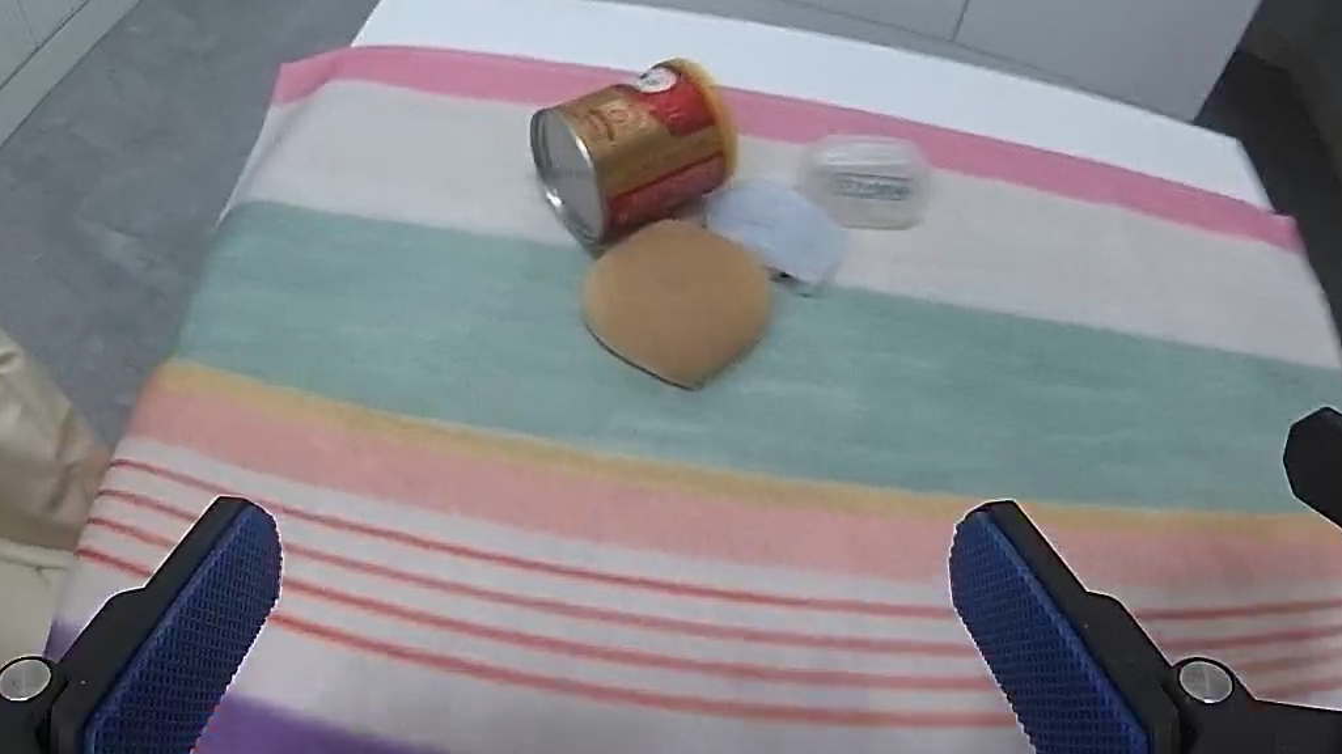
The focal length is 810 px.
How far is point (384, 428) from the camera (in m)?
0.26
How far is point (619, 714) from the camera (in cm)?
20.8
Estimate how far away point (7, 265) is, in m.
0.85
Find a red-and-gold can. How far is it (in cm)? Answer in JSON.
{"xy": [621, 157], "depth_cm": 27.8}
